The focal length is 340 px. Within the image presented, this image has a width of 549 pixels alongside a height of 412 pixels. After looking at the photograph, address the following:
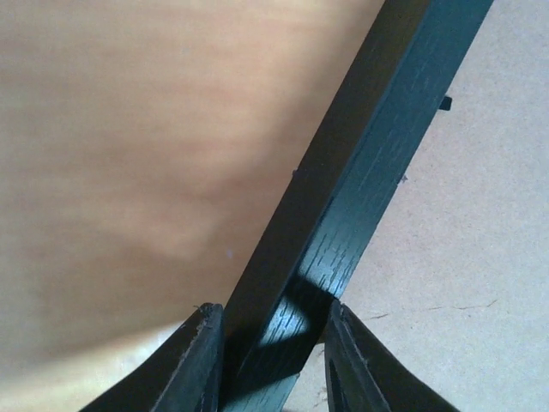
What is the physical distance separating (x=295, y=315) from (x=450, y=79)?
0.08 meters

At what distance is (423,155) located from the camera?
4.67 inches

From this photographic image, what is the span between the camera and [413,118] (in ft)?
0.30

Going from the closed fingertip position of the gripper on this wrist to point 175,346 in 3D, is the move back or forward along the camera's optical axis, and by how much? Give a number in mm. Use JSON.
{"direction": "back", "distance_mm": 28}

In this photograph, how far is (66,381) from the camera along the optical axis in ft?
0.31

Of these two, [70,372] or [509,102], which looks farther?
[509,102]

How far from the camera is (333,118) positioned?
10.0cm

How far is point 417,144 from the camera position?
3.70 inches

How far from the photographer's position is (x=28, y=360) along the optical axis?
0.09m

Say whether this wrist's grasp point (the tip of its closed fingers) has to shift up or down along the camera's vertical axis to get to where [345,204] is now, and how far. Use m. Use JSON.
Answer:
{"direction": "up", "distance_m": 0.034}

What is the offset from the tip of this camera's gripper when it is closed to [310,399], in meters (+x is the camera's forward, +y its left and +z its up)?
(0.020, -0.013, -0.034)

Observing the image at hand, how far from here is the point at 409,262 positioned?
0.13 metres

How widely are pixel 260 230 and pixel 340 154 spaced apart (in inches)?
1.40

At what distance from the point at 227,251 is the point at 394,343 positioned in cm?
7.8

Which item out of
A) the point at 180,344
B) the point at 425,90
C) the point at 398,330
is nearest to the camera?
the point at 180,344

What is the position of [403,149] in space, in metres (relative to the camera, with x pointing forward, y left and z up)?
(0.092, -0.036, 0.015)

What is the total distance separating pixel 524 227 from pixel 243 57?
143mm

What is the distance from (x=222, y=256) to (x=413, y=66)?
75 mm

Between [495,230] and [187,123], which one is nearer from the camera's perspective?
[187,123]

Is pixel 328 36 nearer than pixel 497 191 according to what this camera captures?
Yes

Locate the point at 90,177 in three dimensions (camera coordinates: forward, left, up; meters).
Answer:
(0.086, 0.047, 0.007)

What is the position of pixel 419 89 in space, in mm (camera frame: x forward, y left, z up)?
(89, -39, 30)

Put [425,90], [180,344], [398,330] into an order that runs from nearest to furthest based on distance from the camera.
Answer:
[180,344] < [425,90] < [398,330]

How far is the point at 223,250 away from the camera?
10.4cm

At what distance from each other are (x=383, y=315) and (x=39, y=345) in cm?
11.0

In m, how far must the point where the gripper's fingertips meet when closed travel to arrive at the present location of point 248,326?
0.01

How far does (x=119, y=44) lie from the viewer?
0.273 feet
